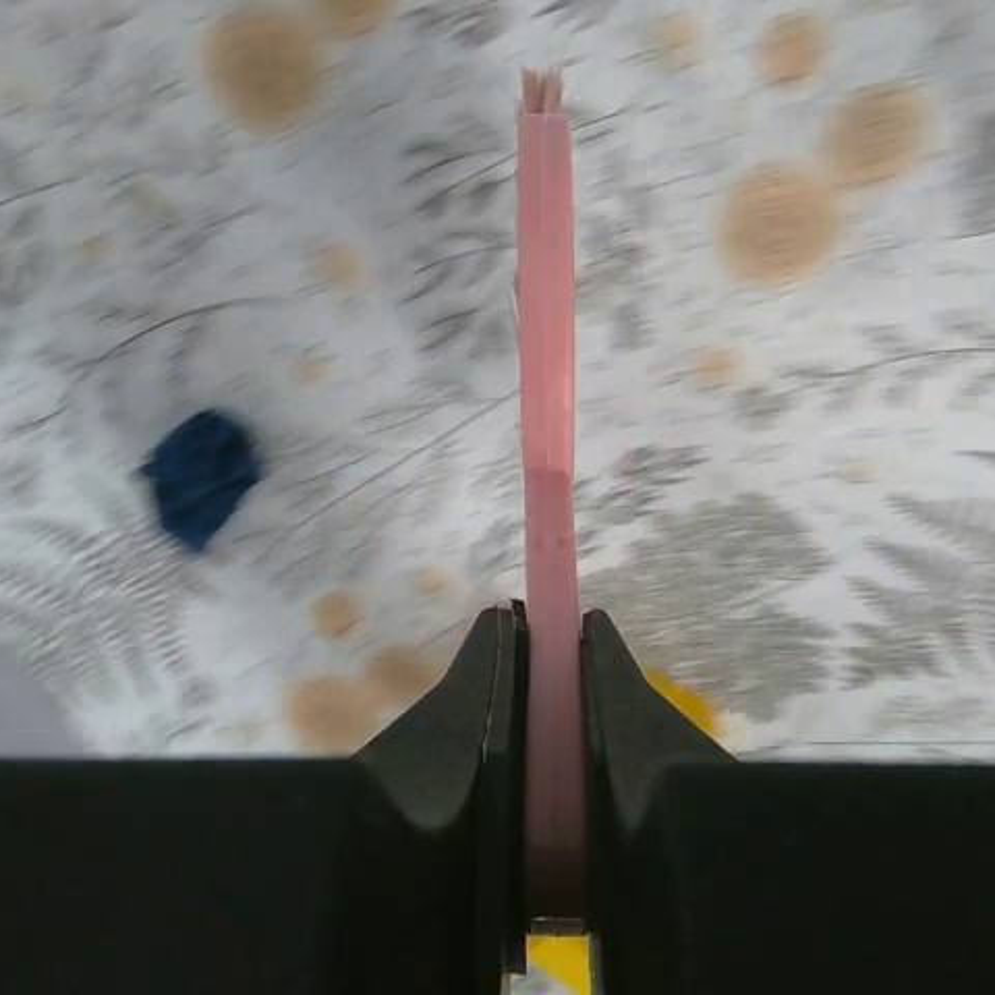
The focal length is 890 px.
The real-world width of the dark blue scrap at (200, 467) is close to 3.8 cm.
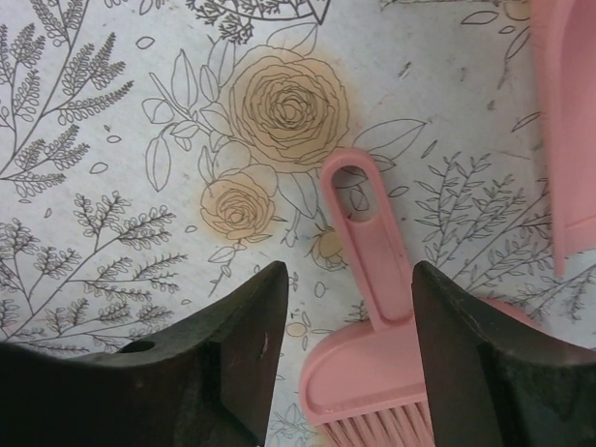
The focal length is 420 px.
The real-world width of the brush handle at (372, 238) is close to 2.2 cm.
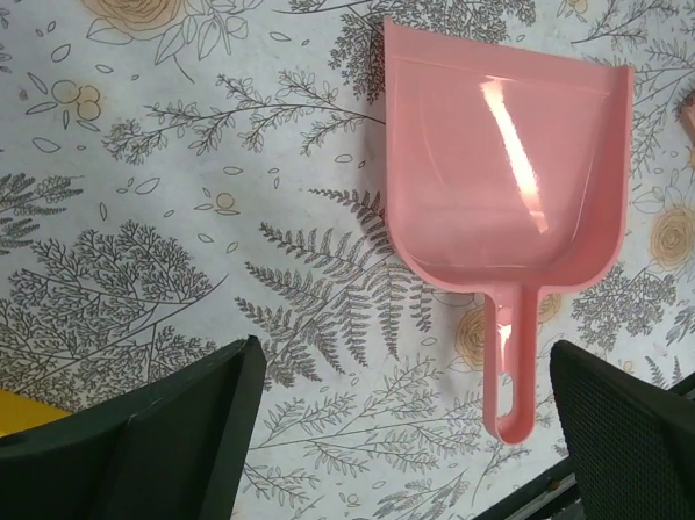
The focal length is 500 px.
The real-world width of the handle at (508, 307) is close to 2.7 cm.
